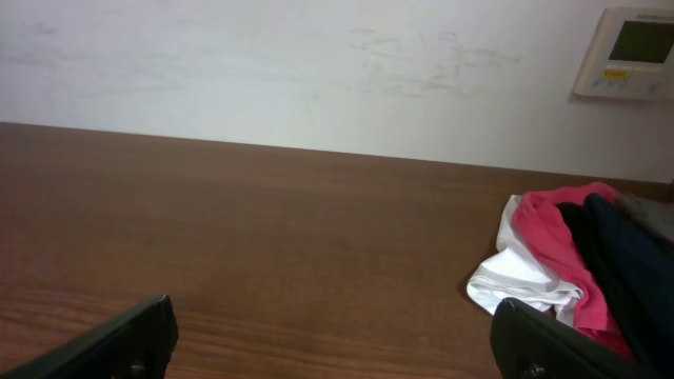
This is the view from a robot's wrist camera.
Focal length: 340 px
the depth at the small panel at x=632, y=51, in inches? The distance between the lens and the small panel at x=632, y=51 is 19.3 inches.
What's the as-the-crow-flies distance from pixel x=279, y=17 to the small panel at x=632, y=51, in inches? Pixel x=279, y=17 and the small panel at x=632, y=51 are 20.5 inches apart.
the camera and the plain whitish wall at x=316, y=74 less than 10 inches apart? no
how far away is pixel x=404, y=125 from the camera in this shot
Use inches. Pixel x=404, y=125 has a depth from the camera of 23.3 inches.
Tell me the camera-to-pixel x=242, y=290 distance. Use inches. Seen from the camera, pixel x=242, y=290 lies at a depth of 12.8 inches.
